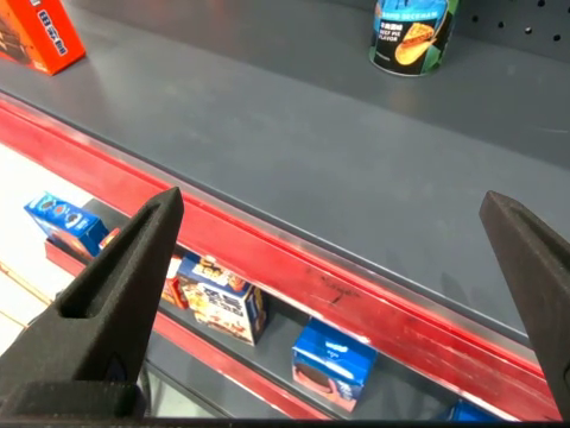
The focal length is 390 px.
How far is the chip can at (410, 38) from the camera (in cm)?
34.4
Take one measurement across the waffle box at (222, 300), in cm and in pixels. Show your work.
Physical size: about 14.2 cm
Edges: (179, 278), (265, 323)
Size in the image = sqrt((265 - 179)^2 + (323 - 278)^2) = 97 px
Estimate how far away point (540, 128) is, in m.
0.34
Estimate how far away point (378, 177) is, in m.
0.29
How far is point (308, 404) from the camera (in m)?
0.55
